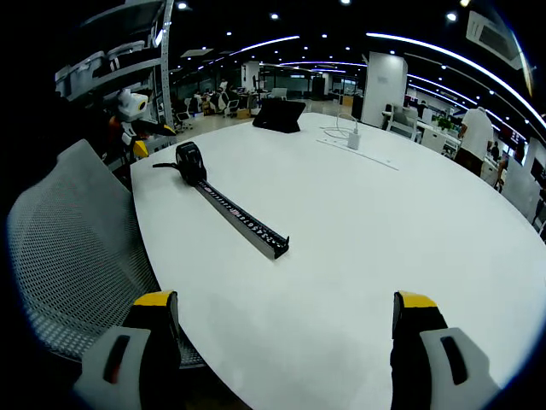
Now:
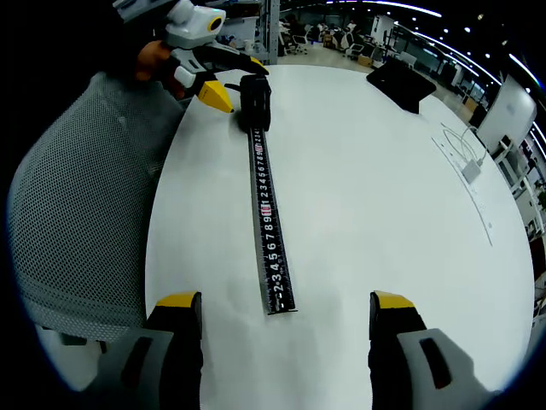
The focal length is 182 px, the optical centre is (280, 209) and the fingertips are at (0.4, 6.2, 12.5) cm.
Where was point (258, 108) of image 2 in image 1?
[197, 165]
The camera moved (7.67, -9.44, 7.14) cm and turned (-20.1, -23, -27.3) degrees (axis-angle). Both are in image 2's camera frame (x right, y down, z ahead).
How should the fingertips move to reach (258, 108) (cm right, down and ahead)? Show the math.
Match in image 1: (197, 165)
Lens distortion: too large to triangulate
Depth ≈ 23.5 cm
Right of the camera ≈ -3.1 cm
Down from the camera ≈ -14.7 cm
Offset = (right, down, depth) - fingertips = (-3.1, -14.7, 23.5) - (0.4, 6.2, 12.5) = (-3.5, -20.9, 11.0) cm
Between the fingers? no
